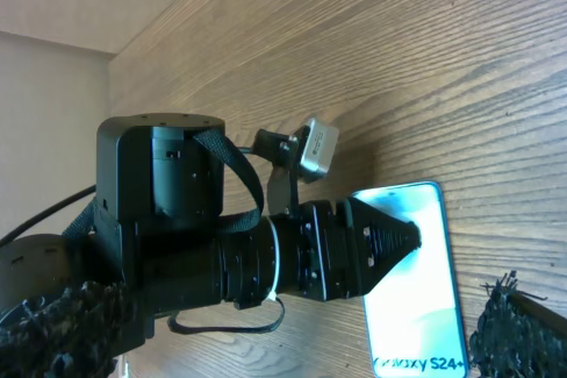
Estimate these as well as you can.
wrist-cam gripper alignment to the phone at (413, 307) (cm; positive means left and up): -9.2, -17.3
the phone at (413, 307) depth estimate (cm): 32.4
